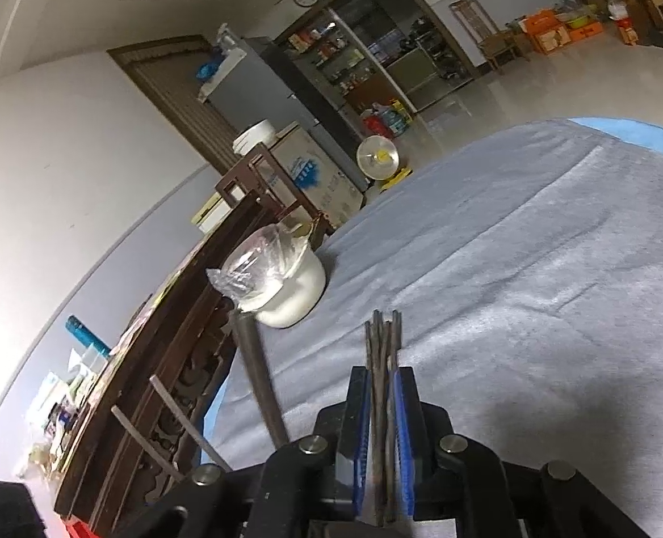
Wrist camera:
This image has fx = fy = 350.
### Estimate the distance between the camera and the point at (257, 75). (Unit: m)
2.64

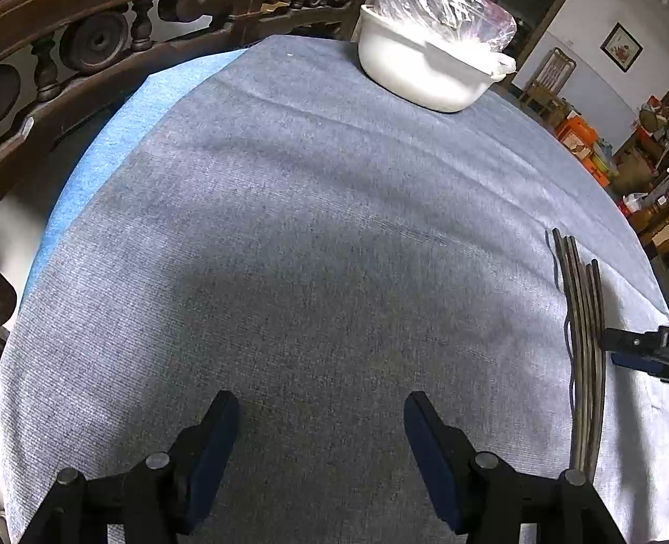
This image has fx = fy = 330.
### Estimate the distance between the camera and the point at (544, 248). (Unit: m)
0.25

